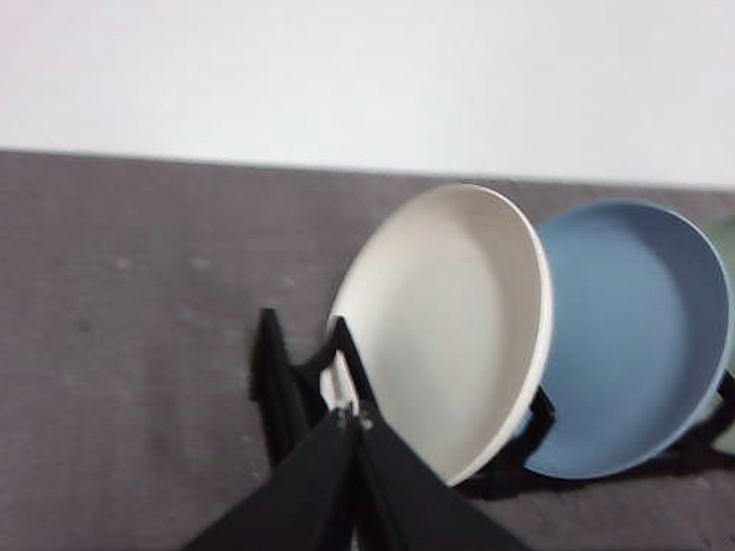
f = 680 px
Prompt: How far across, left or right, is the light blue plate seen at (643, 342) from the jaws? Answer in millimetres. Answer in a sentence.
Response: For the fingers to line up with the light blue plate seen at (643, 342), the hand should shift 193 millimetres right.

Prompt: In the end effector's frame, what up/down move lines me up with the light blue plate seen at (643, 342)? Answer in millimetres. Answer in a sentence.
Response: The gripper's vertical error to the light blue plate seen at (643, 342), expressed in its own frame, is 121 millimetres down.

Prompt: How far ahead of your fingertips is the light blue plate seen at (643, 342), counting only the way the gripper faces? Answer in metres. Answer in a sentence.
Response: Measured along the approach axis, the fingertips are short of the light blue plate seen at (643, 342) by 0.297 metres.

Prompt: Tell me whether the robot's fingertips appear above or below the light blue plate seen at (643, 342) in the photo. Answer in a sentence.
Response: The robot's fingertips appear below the light blue plate seen at (643, 342) in the photo.

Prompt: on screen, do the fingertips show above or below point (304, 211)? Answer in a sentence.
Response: The fingertips appear below point (304, 211) in the shot.

